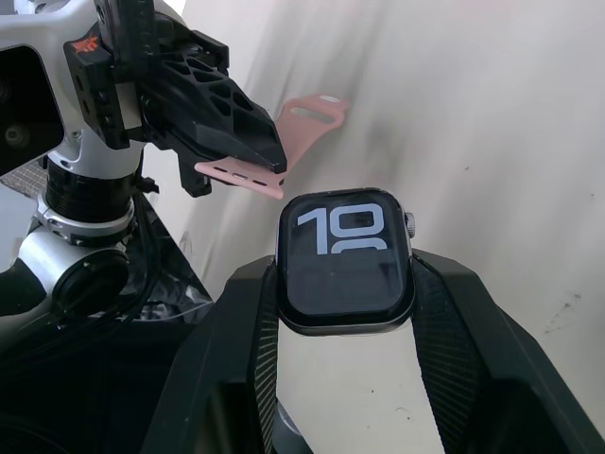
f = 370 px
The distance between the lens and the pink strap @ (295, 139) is 0.14 meters.
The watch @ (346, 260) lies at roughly 0.09 meters from the camera.
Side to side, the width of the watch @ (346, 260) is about 0.03 meters.
